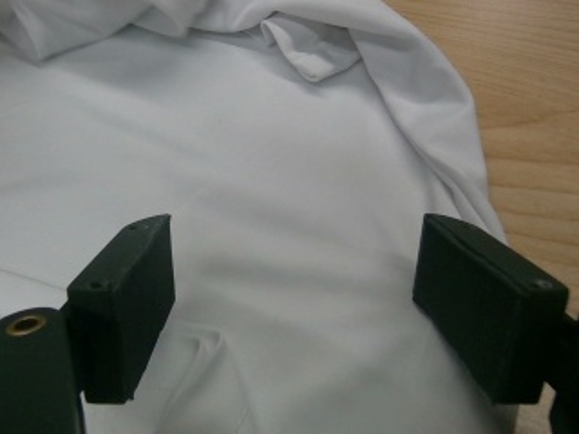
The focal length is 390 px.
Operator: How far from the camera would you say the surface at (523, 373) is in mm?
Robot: ~68 mm
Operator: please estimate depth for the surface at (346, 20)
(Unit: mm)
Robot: ~135 mm
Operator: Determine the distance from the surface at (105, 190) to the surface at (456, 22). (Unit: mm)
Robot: ~157 mm
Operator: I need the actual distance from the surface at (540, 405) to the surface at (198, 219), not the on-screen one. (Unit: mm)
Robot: ~95 mm
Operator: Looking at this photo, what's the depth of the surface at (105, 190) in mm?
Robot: ~129 mm
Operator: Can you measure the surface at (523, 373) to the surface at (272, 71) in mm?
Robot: ~131 mm
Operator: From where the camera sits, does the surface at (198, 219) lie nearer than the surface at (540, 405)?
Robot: no
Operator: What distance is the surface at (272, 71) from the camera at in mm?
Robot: ~158 mm
